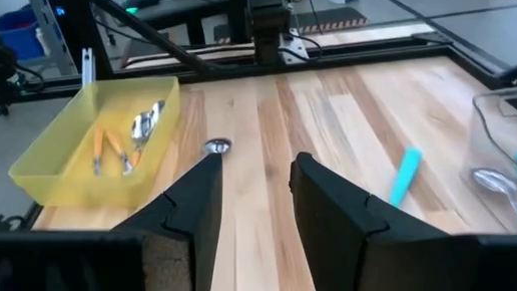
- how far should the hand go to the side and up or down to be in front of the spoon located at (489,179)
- 31.2 centimeters to the right, then 15.8 centimeters down.
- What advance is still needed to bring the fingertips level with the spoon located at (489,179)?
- Roughly 24.5 centimeters.
